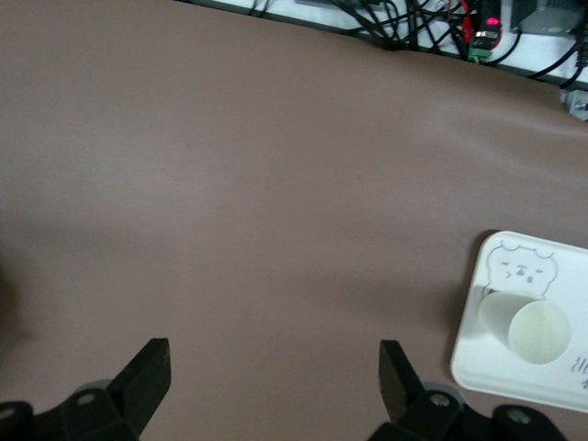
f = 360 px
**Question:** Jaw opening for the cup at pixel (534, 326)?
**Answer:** ~0.067 meters

